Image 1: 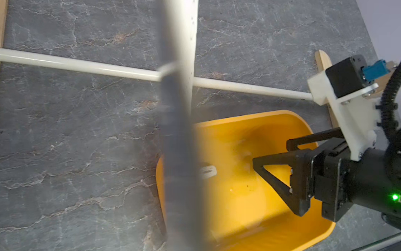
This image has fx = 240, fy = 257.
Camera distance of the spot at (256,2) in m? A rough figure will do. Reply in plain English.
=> In this image, the depth of the spot at (256,2) is roughly 0.52 meters.
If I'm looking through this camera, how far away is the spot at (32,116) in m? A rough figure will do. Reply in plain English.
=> Seen from the camera, the spot at (32,116) lies at a depth of 0.25 meters.
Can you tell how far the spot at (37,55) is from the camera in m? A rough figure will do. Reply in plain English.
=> The camera's distance to the spot at (37,55) comes out to 0.27 meters.
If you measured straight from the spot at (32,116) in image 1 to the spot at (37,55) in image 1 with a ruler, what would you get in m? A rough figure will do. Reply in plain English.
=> The estimated distance from the spot at (37,55) in image 1 to the spot at (32,116) in image 1 is 0.07 meters.
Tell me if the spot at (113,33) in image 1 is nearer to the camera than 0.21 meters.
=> Nope
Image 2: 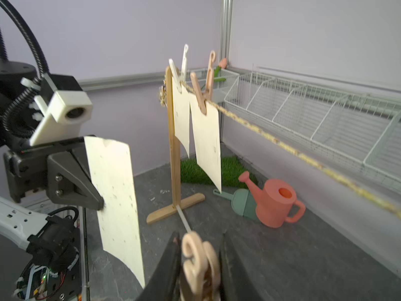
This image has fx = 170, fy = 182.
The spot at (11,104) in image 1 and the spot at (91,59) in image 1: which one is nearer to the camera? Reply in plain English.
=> Comparing the spot at (11,104) in image 1 and the spot at (91,59) in image 1, the smaller distance from the camera belongs to the spot at (11,104) in image 1.
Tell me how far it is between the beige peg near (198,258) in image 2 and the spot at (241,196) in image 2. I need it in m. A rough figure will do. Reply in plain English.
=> Straight-line distance, the beige peg near (198,258) in image 2 to the spot at (241,196) in image 2: 0.62 meters.
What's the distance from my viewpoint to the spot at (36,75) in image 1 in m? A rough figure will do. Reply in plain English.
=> From the lens, the spot at (36,75) in image 1 is about 0.27 meters away.
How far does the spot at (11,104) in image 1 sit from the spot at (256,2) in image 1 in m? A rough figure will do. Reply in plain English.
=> The direct distance between the spot at (256,2) in image 1 and the spot at (11,104) in image 1 works out to 0.48 meters.
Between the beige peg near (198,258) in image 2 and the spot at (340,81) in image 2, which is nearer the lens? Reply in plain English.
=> Between the spot at (340,81) in image 2 and the beige peg near (198,258) in image 2, the one more in the foreground is the beige peg near (198,258) in image 2.
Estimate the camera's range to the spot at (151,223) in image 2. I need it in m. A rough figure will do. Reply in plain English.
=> Relative to the camera, the spot at (151,223) in image 2 sits at a depth of 0.57 meters.
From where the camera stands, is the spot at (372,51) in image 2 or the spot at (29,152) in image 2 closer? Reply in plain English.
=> Looking at the spot at (372,51) in image 2 and the spot at (29,152) in image 2, the camera sits closer to the spot at (29,152) in image 2.
